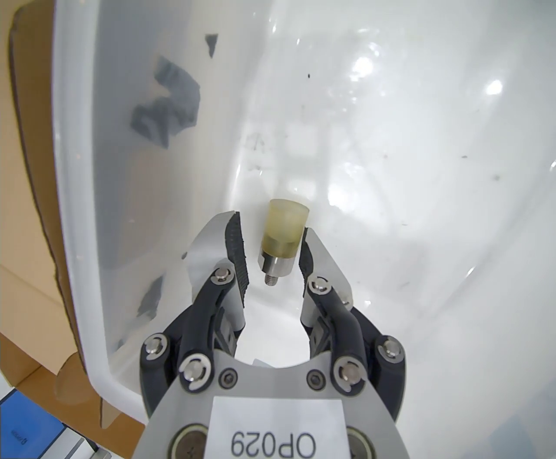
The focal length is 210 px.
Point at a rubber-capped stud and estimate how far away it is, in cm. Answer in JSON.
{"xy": [282, 243], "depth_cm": 12.6}
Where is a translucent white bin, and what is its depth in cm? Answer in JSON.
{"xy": [78, 217], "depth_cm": 6.4}
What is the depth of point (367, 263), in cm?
14.1
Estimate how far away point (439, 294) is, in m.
0.137
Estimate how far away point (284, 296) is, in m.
0.165
